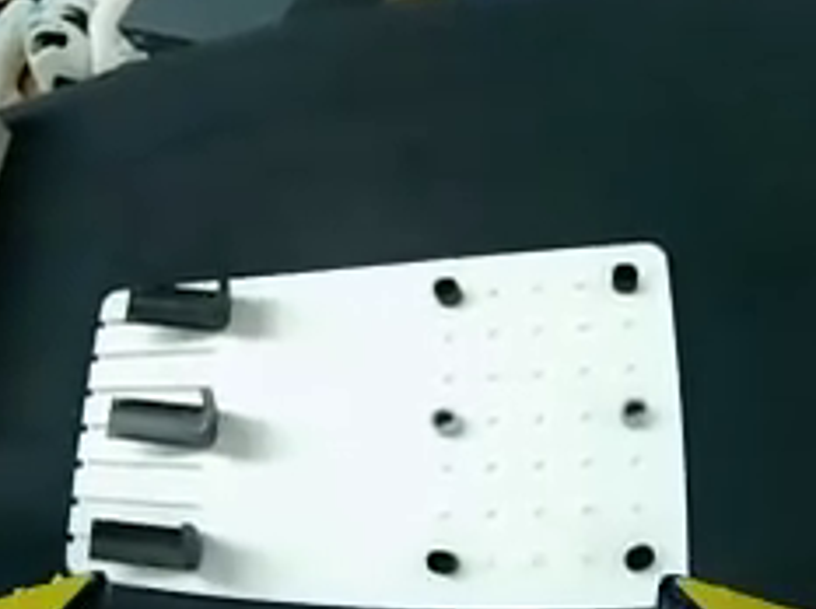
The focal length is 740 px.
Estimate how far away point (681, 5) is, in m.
0.37
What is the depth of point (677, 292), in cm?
31.5
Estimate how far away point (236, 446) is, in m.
0.34
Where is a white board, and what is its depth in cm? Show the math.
Location: (337, 477)
Edges: (368, 272), (379, 608)
Apparent span = sqrt((379 - 368)**2 + (608 - 272)**2) = 336 px
Actual span ~ 15.6 cm
Depth = focal length * actual span / apparent span = 740 * 15.6 / 336 = 34.4 cm
